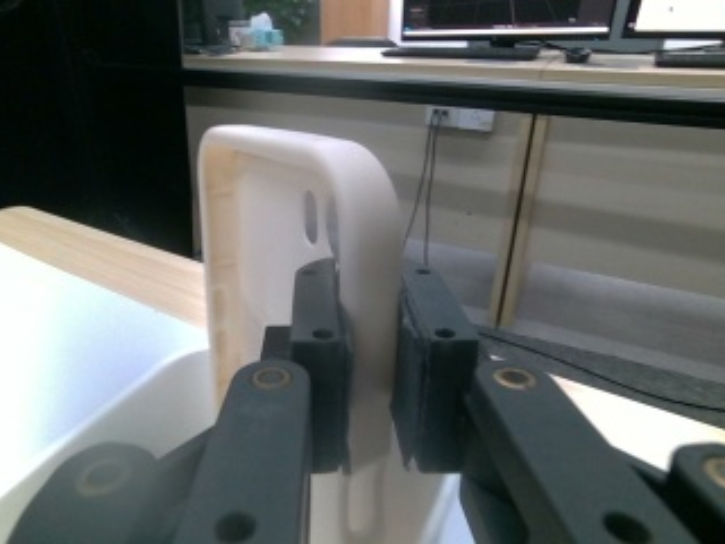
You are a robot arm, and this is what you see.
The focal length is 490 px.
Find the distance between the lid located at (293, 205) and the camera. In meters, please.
0.112 meters
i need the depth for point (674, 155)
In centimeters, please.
113.3 centimeters
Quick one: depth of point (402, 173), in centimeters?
139.3 centimeters
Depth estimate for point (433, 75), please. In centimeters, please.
99.6 centimeters
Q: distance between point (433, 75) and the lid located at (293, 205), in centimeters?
97.3 centimeters
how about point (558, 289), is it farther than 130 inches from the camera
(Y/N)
N
